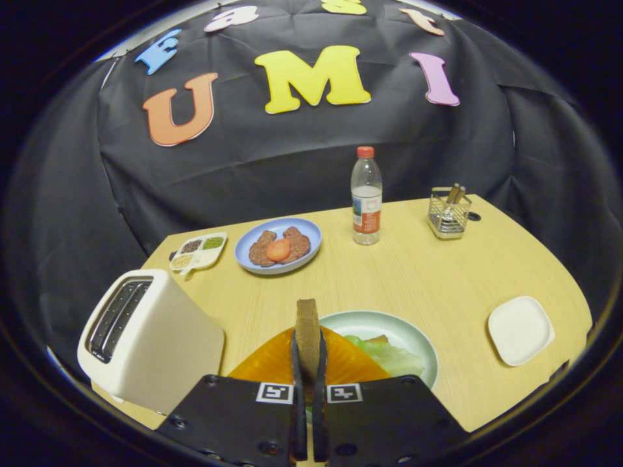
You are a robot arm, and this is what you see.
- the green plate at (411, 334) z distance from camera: 22.1 cm
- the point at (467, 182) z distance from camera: 68.3 cm
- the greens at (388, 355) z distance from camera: 19.4 cm
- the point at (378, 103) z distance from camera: 54.9 cm
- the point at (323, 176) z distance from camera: 69.8 cm
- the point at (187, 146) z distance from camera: 58.9 cm
